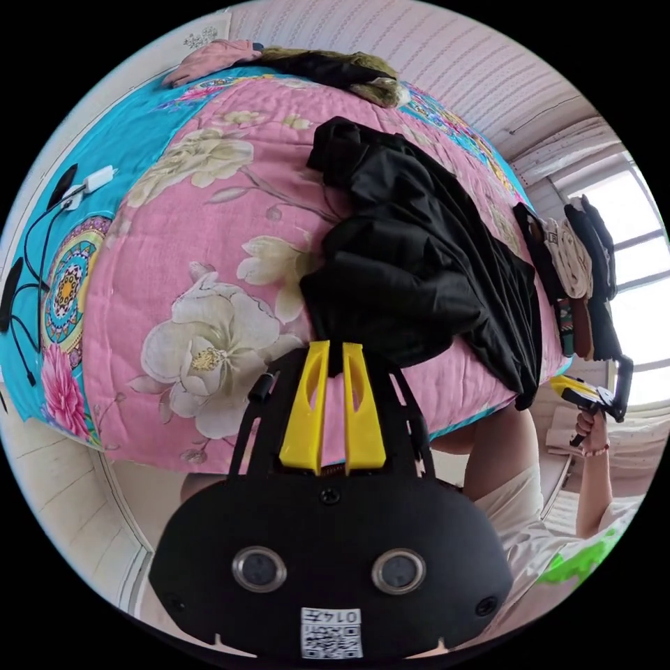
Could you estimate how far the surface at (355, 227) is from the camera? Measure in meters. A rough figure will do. 0.16
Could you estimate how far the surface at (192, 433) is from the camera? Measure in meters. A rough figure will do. 0.13
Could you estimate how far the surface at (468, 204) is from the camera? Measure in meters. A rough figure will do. 0.24
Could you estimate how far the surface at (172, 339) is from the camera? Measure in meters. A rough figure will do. 0.12
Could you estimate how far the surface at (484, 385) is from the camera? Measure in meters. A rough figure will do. 0.27
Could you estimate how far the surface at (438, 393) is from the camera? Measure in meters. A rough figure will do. 0.22
